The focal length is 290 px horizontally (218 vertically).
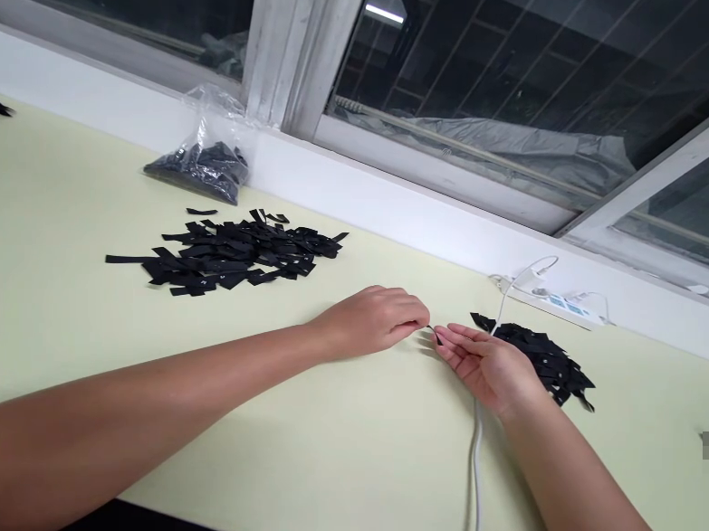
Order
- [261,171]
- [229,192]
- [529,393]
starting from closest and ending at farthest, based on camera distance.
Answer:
[529,393], [229,192], [261,171]

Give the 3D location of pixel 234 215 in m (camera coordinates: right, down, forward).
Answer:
(-0.212, -0.117, 0.518)

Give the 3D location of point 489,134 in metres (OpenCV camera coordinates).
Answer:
(0.345, -0.445, 0.773)

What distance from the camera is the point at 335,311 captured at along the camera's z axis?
11.43 inches

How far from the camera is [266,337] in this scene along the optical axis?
250 millimetres

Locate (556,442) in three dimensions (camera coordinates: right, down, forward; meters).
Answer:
(0.175, 0.204, 0.241)

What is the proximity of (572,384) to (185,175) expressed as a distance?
76.6 cm

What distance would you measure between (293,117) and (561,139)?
0.645m

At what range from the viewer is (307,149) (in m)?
0.598

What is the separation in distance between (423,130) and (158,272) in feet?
2.522

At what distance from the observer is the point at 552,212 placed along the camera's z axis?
67.6 centimetres

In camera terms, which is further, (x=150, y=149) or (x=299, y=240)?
(x=150, y=149)

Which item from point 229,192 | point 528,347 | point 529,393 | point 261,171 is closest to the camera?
point 529,393

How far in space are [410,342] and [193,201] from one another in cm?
48.1

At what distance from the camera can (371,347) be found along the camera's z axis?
0.282 m

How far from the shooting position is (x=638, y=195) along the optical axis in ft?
1.875

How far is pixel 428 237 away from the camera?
2.141 feet

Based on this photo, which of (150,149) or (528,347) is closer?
(528,347)

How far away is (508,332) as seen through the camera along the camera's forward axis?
1.487 feet

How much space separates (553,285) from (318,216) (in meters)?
0.581

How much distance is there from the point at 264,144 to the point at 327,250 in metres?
0.320

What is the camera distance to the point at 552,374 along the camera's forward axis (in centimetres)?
40.8

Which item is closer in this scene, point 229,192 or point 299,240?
point 299,240
